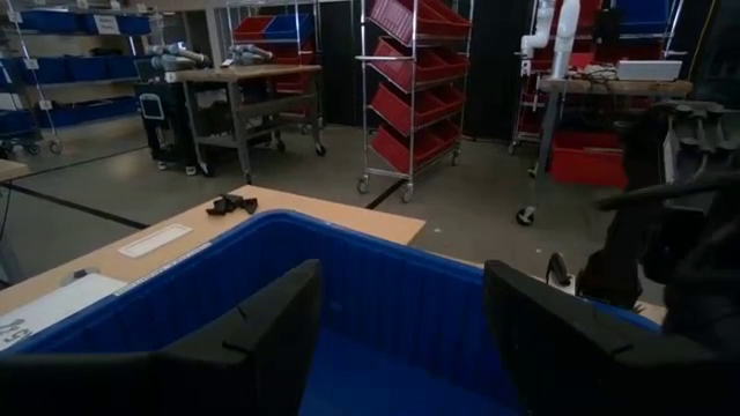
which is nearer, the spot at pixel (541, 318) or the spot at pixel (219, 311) the spot at pixel (541, 318)
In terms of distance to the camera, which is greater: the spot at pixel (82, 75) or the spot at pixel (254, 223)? the spot at pixel (82, 75)
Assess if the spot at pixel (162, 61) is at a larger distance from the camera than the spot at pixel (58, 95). no
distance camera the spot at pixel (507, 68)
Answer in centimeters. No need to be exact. approximately 388 cm
